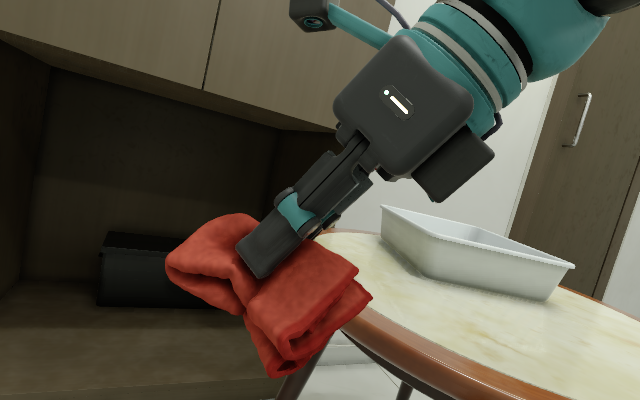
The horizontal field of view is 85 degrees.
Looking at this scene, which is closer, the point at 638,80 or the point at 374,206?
the point at 374,206

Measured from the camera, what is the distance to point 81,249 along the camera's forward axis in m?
1.20

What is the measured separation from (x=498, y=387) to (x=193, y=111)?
1.25 meters

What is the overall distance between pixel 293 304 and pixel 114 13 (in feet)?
2.32

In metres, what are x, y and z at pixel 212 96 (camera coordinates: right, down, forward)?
(-0.254, -0.244, 0.820)

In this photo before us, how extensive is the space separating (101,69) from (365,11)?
0.65 m

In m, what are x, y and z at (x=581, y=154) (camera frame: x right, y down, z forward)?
(1.197, -0.208, 1.591)

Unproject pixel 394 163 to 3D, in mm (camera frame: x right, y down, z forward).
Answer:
(34, -17, 159)

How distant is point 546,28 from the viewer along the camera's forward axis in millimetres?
148

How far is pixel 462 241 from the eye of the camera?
1.601ft

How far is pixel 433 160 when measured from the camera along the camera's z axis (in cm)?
17.1

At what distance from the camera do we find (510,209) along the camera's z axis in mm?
1464

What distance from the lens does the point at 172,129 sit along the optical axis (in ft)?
4.08

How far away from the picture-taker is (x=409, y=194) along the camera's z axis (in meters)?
1.22

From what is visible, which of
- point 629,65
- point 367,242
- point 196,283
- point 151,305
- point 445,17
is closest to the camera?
point 445,17

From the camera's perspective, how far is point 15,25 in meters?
0.59

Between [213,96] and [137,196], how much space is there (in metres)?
0.63

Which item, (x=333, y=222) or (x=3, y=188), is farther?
(x=3, y=188)

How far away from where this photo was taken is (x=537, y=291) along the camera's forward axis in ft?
1.72

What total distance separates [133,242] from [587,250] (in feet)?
6.83

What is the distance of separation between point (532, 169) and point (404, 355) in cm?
145.6

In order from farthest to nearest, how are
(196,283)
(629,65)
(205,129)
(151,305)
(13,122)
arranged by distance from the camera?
1. (629,65)
2. (205,129)
3. (151,305)
4. (13,122)
5. (196,283)

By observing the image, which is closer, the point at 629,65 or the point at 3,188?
the point at 3,188
